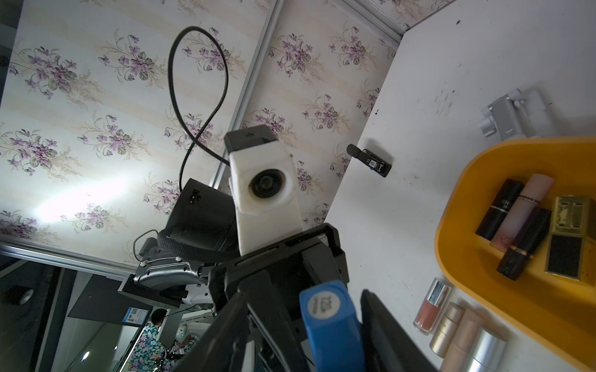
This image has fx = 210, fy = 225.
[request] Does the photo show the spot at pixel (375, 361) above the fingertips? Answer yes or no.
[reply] No
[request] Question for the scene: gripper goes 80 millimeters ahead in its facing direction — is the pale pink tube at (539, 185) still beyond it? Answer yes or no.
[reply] Yes
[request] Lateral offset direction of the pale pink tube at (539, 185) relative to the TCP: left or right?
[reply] Right
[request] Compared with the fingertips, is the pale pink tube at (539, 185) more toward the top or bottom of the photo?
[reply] Top
